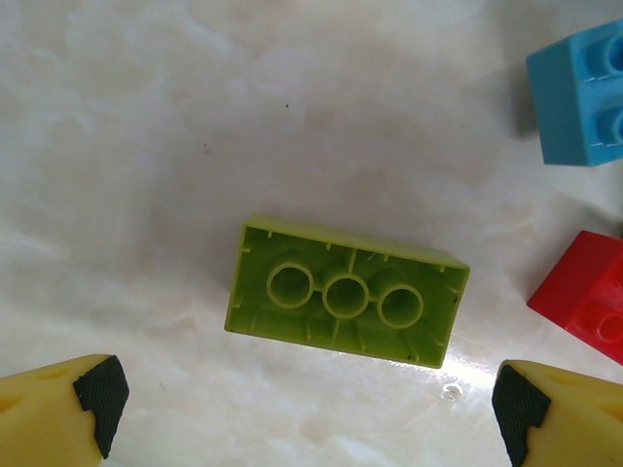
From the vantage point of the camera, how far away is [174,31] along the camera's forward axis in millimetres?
113

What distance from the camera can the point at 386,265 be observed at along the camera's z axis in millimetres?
114

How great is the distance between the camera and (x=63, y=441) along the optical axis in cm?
7.3

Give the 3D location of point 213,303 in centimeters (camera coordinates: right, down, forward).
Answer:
(-3.1, 2.2, 12.8)

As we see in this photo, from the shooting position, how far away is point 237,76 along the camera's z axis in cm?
11.6

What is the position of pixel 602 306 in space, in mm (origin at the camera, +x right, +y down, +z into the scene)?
(87, 21, 111)

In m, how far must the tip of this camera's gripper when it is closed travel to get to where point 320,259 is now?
0.034

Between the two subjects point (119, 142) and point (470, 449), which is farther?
point (470, 449)

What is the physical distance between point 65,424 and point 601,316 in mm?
137

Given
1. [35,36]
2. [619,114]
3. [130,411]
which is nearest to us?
[619,114]

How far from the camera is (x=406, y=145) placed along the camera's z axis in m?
0.120

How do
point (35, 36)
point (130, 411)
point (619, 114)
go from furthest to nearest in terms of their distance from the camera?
point (130, 411), point (35, 36), point (619, 114)

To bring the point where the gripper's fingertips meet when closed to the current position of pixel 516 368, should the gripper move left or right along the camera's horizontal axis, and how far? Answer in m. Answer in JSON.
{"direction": "right", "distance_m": 0.047}

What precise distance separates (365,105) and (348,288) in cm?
5.6

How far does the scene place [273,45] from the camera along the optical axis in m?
0.114

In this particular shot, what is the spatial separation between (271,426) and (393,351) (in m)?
0.057

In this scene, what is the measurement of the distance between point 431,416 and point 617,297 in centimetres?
7.1

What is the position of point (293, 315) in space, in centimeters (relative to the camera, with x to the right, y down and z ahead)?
(-0.3, 2.4, 11.6)

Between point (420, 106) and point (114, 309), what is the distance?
0.120 m

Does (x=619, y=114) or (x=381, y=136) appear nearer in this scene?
(x=619, y=114)

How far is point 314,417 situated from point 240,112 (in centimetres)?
10.8

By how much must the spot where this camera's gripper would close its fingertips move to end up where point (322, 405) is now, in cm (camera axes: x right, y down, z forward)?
(0.5, 2.6, 4.3)

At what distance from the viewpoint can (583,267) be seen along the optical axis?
119 millimetres

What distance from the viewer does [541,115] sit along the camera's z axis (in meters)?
0.106

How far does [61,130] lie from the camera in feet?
0.385

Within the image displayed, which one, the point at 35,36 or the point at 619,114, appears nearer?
the point at 619,114

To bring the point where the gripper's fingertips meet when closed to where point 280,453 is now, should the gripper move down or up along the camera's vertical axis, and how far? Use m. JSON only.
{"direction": "down", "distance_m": 0.046}
